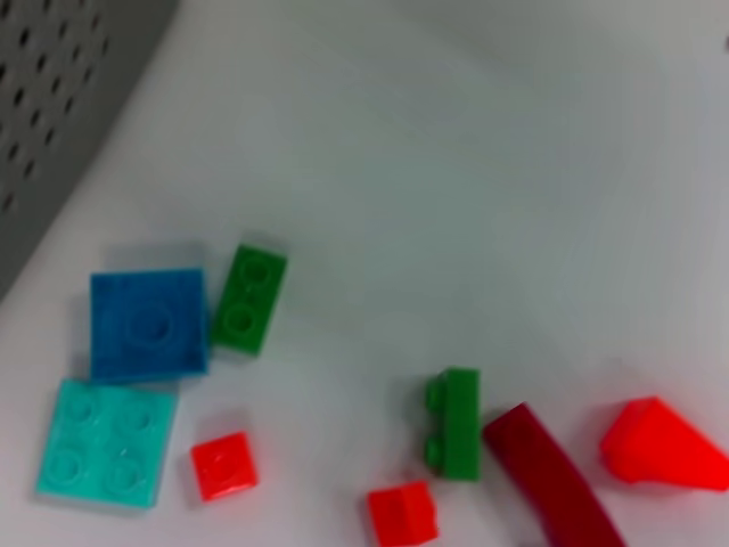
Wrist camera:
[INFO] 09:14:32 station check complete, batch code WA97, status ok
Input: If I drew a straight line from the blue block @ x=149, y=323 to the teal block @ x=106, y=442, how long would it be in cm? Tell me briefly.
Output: Straight line: 3.4cm.
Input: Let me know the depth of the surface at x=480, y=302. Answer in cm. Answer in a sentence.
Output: That's 21.8cm.
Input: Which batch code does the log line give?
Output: Batch code WA97
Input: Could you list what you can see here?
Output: Red, green, blue and turquoise toy bricks on a pale surface, with a dark grey part with small holes in the corner.
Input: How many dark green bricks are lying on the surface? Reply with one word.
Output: Two
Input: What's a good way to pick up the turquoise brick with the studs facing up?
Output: Grip it gently by opposite sides.
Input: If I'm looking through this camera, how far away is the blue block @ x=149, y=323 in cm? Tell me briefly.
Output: 20.0cm or so.
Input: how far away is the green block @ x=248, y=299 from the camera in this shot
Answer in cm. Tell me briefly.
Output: 20.4cm, roughly.
